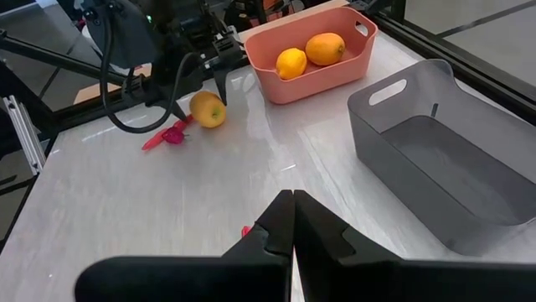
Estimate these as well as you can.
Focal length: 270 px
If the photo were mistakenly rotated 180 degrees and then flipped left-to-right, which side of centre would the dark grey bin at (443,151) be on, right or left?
right
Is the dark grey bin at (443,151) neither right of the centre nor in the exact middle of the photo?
no
